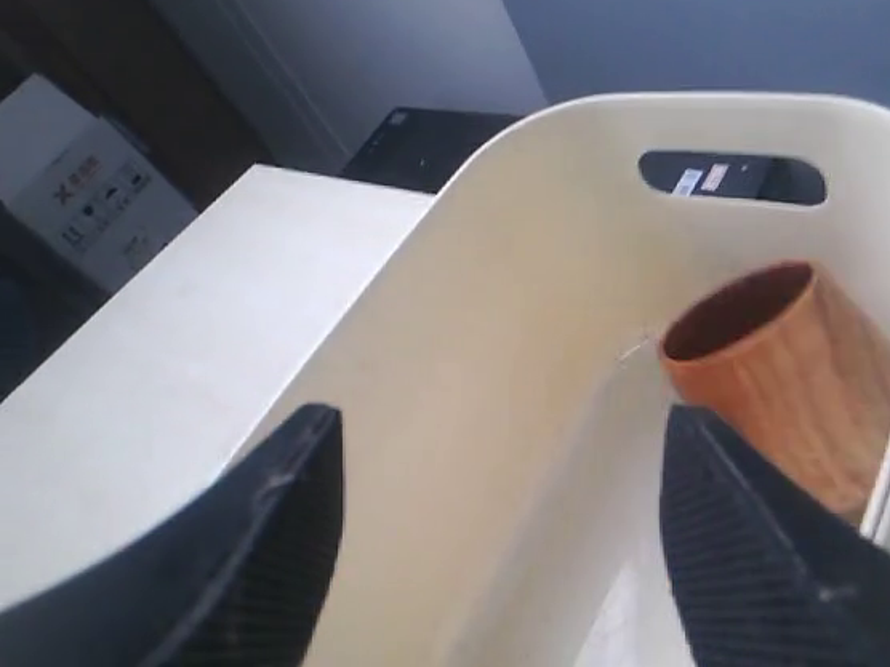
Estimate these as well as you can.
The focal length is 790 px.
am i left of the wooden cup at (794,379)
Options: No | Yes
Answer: Yes
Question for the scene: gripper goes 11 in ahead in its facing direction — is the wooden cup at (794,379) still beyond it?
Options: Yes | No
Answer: No
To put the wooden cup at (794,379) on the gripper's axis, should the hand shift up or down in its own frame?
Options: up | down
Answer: down
